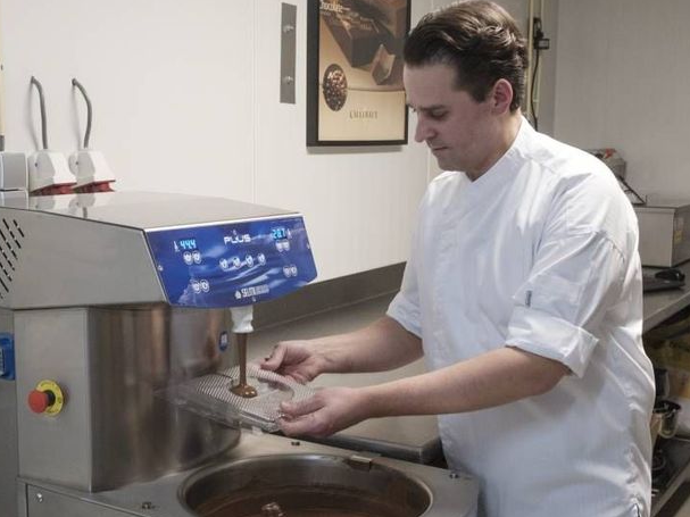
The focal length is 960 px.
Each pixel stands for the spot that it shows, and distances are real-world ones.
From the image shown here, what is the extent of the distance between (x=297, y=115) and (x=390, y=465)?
123cm

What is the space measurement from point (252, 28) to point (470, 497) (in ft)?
4.36

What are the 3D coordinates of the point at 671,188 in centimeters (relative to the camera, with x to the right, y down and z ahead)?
(138, -30, 406)

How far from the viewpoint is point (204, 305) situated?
116 centimetres

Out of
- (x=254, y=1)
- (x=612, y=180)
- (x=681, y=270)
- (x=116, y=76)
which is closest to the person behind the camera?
(x=612, y=180)

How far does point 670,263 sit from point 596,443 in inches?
82.9

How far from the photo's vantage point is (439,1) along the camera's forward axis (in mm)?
3084

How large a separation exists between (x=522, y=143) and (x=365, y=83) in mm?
1239

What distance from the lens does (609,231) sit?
142 cm

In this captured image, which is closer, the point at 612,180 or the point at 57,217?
the point at 57,217

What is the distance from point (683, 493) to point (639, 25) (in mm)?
1940

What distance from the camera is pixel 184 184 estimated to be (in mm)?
2071

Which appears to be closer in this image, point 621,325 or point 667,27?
point 621,325

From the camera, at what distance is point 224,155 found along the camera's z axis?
7.20ft

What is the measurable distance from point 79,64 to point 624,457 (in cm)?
119

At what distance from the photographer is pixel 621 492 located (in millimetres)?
1520

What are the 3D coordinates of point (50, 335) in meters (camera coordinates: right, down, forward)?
(-0.39, 0.10, 1.27)

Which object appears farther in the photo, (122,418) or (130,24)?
(130,24)

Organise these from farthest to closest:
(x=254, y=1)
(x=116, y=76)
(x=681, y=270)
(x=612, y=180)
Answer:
(x=681, y=270) > (x=254, y=1) > (x=116, y=76) > (x=612, y=180)

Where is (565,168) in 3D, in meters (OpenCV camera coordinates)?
(0.34, -0.14, 1.49)

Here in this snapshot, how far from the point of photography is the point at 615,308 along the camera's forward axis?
150 cm

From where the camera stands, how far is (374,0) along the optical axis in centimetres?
272

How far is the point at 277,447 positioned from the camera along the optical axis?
4.99 feet
